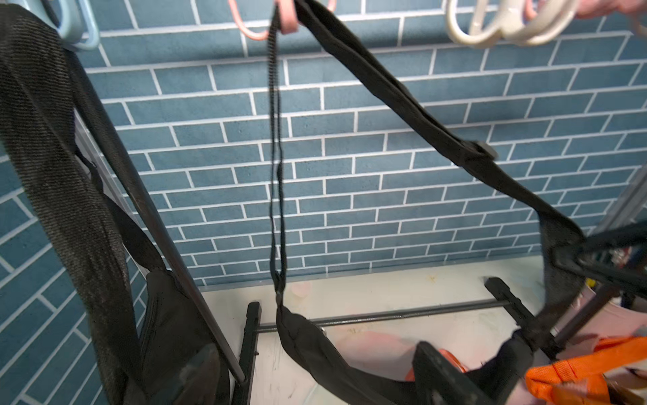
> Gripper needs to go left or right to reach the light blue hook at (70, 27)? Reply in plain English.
From what I can see, left.
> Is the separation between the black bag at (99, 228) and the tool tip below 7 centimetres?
nope
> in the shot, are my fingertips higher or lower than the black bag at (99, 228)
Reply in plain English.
The fingertips are lower in the shot.
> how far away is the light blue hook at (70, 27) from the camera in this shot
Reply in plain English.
I'd say 13 centimetres.
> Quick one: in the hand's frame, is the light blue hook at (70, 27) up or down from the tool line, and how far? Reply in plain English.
You need 12 centimetres up.
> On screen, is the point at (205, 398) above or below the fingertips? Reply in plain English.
The point at (205, 398) appears below the fingertips in the photo.
